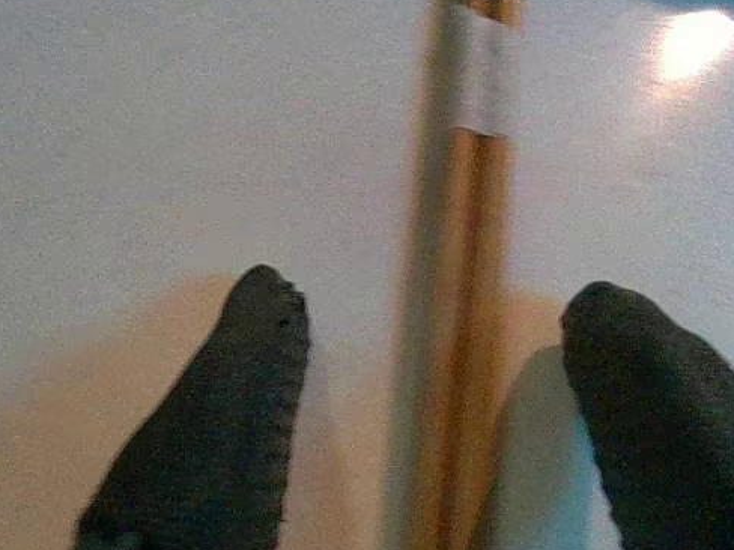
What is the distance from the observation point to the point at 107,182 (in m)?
0.119

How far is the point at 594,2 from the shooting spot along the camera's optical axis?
142mm

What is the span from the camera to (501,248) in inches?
4.56

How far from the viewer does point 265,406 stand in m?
0.075

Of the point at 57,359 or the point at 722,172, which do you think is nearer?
the point at 57,359

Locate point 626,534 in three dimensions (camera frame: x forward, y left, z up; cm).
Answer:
(7.8, -3.3, -3.3)

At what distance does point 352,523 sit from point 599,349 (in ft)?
0.152

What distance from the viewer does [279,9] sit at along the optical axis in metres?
0.136

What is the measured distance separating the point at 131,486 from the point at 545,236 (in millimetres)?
86

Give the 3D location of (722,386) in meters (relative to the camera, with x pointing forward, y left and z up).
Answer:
(0.068, -0.040, -0.013)

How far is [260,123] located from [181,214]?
25 millimetres

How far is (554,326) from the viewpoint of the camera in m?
0.110

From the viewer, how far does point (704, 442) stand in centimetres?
6.4

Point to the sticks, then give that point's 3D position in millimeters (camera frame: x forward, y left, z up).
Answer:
(457,283), at (113, -17, -2)

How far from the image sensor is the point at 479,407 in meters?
0.103

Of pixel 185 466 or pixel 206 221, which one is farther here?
pixel 206 221

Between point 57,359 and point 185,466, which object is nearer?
point 185,466

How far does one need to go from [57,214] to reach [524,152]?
3.63 inches
